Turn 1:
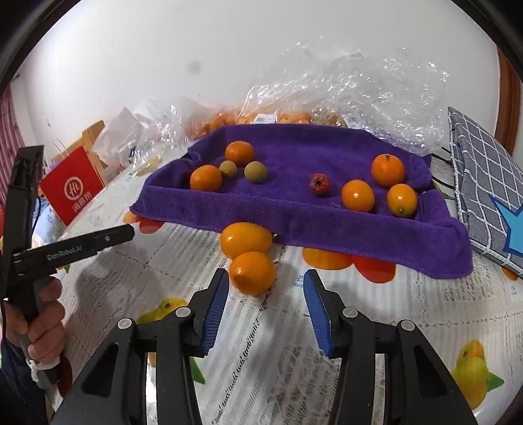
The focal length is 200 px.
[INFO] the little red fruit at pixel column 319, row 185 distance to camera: 200 mm.
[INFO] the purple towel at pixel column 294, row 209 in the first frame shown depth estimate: 154 mm.
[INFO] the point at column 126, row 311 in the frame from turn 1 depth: 135 mm.
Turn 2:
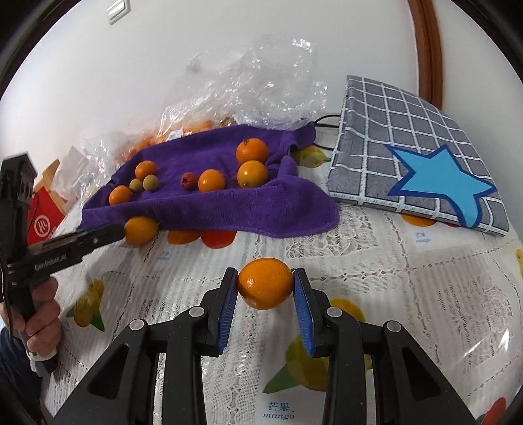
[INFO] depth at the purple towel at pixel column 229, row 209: 179 mm.
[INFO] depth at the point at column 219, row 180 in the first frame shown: 233 mm.
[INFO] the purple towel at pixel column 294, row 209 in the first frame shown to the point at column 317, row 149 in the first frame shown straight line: 182 mm.
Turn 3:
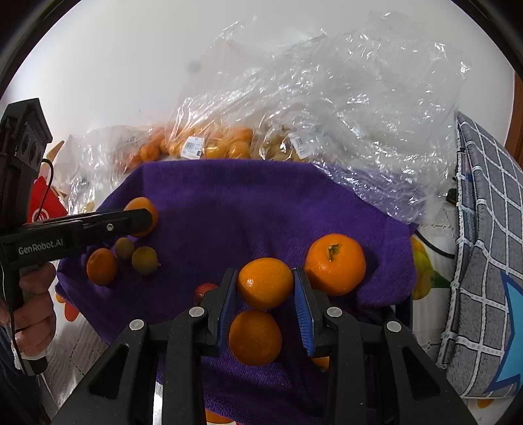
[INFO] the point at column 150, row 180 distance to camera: 249 mm.
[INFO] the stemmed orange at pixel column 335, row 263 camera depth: 115 mm.
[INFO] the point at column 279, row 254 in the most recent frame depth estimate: 161 mm.
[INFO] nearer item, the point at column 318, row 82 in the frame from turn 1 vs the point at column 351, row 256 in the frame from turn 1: The point at column 351, row 256 in the frame from turn 1.
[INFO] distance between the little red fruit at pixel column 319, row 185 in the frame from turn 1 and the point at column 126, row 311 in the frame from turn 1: 224 mm.
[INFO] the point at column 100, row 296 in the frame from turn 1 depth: 146 mm.
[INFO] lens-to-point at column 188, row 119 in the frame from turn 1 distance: 371 mm.
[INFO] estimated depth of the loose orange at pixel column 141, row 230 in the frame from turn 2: 189 mm.
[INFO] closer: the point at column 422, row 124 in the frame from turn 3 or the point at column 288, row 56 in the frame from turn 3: The point at column 422, row 124 in the frame from turn 3.
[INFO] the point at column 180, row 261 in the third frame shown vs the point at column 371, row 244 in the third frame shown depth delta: 23 mm.
